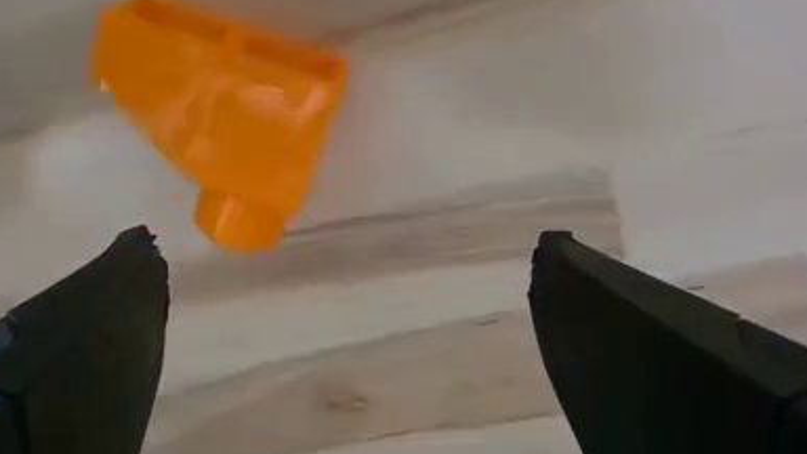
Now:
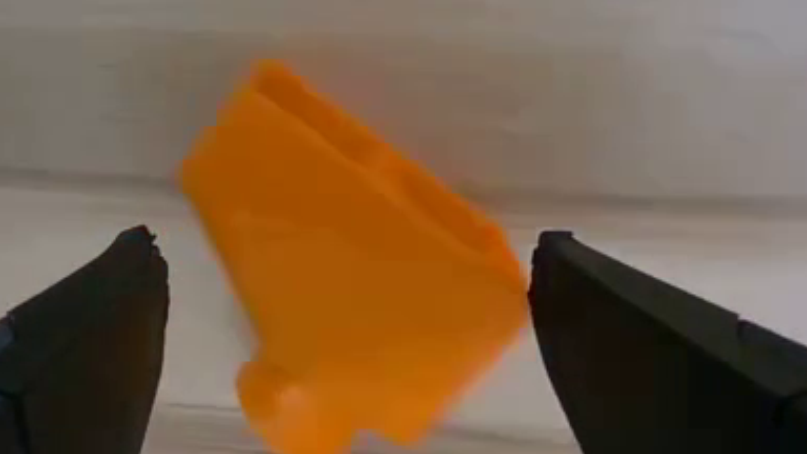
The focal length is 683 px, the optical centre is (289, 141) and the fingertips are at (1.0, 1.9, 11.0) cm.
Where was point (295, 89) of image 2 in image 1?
[160, 8]
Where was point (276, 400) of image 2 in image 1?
[221, 214]
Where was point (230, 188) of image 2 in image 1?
[137, 89]
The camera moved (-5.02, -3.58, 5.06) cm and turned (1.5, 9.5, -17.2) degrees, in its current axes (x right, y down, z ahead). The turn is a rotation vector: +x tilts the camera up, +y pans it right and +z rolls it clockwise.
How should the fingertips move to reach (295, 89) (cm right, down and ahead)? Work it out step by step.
Same point in image 1: (160, 8)
Lens distortion: small
With the camera's turn undone = (160, 8) rotated by (-1.5, -9.5, 17.2) degrees = (86, -29)
Parallax in x = 86 − 295 = -209 px
Pixels from centre = 86 − 289 = -203 px
Depth = (focal length × move right − pixels from centre × move ahead) / parallax = (683 × (-5.02) − (-203) × 5.06) / (-209) = (-3428.66 − (-1027.18)) / (-209) = -2401.48 / (-209) = 11.5 cm
Right of the camera = (x − centre x) × depth / focal length = (295 − 289) × 11.5 / 683 = 0.1 cm
Down from the camera = (y − centre y) × depth / focal length = (89 − 141) × 11.5 / 683 = -0.9 cm
From the fingertips = (right, down, depth) − fingertips = (0.1, -0.9, 11.5) − (1.0, 1.9, 11.0) = (-0.9, -2.8, 0.5) cm
Is that point where the fingertips would close? no
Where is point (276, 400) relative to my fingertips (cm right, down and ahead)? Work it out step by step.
Same point in image 1: (221, 214)
Lens distortion: small
With the camera's turn undone = (221, 214) rotated by (-1.5, -9.5, 17.2) degrees = (83, 193)
Parallax in y = 193 − 400 = -207 px
Pixels from centre = 193 − 141 = 52 px
Depth = (focal length × move down − pixels from centre × move ahead) / parallax = (683 × (-3.58) − 52 × 5.06) / (-207) = (-2445.14 − 263.12) / (-207) = -2708.26 / (-207) = 13.1 cm
Right of the camera = (x − centre x) × depth / focal length = (276 − 289) × 13.1 / 683 = -0.2 cm
Down from the camera = (y − centre y) × depth / focal length = (400 − 141) × 13.1 / 683 = 5.0 cm
From the fingertips = (right, down, depth) − fingertips = (-0.2, 5.0, 13.1) − (1.0, 1.9, 11.0) = (-1.2, 3.1, 2.1) cm
Is that point where the fingertips would close? no
